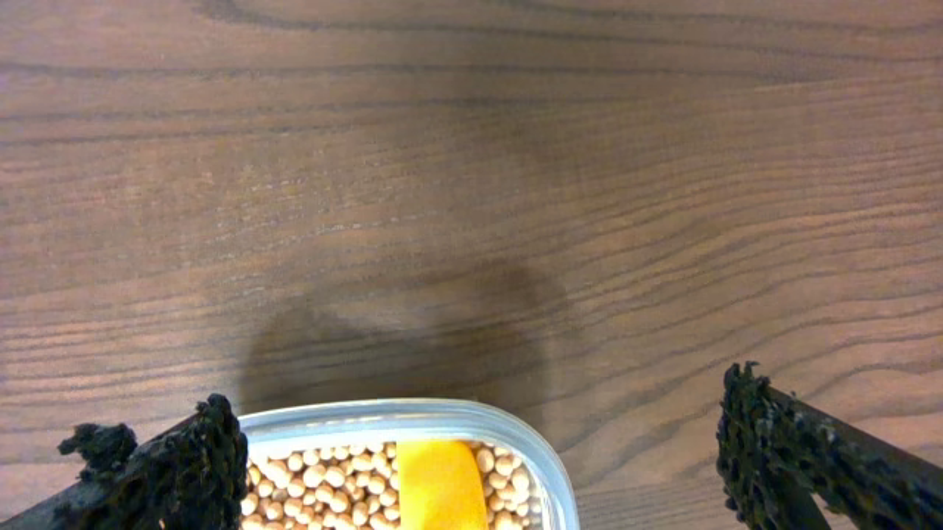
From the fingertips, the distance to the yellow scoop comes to 3 inches.
